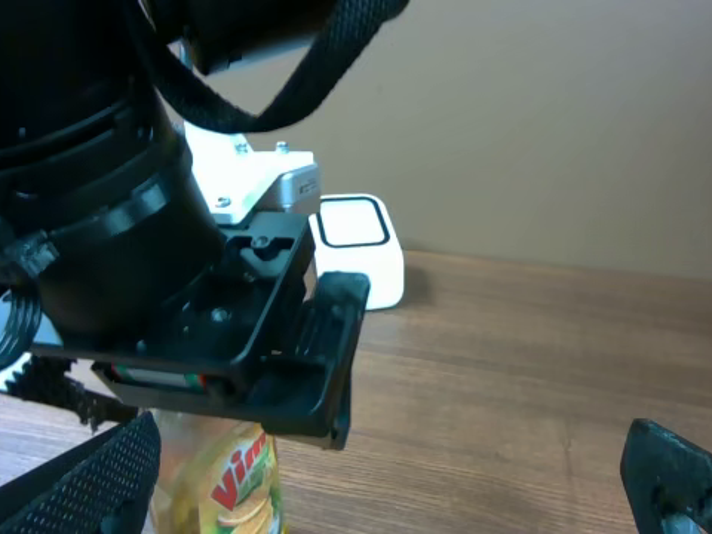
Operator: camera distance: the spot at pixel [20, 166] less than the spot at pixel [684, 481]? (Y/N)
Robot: N
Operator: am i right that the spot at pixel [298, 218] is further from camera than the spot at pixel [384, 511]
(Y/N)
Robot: N
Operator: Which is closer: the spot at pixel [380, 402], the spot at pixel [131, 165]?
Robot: The spot at pixel [131, 165]
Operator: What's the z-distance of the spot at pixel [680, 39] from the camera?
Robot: 46 centimetres
